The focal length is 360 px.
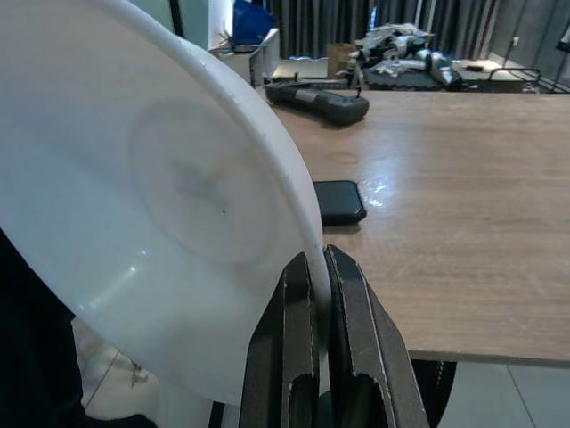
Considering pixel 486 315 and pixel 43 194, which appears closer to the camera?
pixel 43 194

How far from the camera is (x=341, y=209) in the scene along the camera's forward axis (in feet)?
1.142

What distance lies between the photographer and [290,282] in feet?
0.269

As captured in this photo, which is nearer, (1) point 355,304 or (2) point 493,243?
(1) point 355,304

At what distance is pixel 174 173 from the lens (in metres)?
0.146

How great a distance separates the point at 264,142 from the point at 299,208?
0.016 m

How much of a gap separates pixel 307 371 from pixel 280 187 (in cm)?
3.5

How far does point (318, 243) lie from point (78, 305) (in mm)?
141

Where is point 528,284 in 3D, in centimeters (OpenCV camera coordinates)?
(18.5, 5.6, 28.1)

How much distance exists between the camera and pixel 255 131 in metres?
0.065

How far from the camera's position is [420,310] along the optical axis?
0.262 m

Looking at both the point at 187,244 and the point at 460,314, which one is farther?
the point at 460,314

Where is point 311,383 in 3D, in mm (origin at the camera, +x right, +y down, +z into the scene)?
(4, 31, 66)

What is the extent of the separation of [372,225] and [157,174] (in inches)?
9.70

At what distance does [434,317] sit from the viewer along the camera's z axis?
25.6 cm

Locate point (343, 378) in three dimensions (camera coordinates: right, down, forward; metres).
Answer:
(0.010, 0.030, 0.067)

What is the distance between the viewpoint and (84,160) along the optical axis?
153 millimetres

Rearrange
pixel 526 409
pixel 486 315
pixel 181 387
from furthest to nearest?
1. pixel 526 409
2. pixel 486 315
3. pixel 181 387

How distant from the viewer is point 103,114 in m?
0.132

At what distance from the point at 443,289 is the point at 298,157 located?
0.772 ft

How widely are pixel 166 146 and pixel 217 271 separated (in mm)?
58

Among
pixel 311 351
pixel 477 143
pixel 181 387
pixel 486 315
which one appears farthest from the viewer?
pixel 477 143

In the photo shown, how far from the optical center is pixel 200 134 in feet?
0.402
